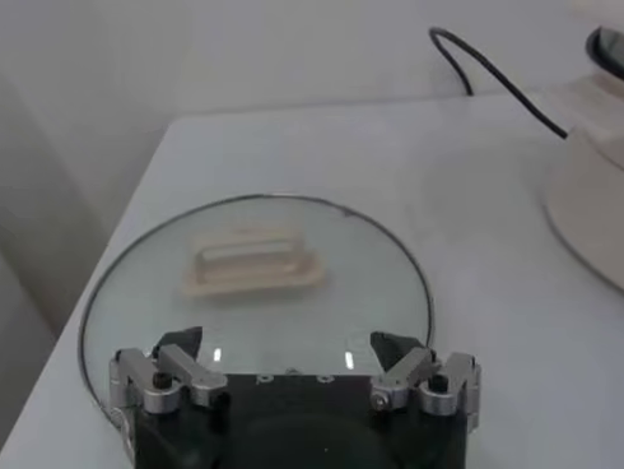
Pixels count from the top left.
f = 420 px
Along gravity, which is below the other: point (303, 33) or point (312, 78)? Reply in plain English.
Of point (303, 33) and point (312, 78), point (312, 78) is lower.
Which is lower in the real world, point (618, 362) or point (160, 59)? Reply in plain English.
The one that's lower is point (618, 362).
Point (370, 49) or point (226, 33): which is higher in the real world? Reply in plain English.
Of point (370, 49) and point (226, 33), point (226, 33) is higher.
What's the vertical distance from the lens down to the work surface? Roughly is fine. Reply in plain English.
The lens's height over the work surface is 261 millimetres.
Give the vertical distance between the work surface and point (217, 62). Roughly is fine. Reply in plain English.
Point (217, 62) is 77 millimetres above the work surface.
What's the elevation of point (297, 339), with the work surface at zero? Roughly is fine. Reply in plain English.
Point (297, 339) is 0 millimetres above the work surface.
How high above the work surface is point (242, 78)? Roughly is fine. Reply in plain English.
Point (242, 78) is 51 millimetres above the work surface.
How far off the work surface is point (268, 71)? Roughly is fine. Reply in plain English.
Measured up from the work surface, point (268, 71) is at 57 millimetres.
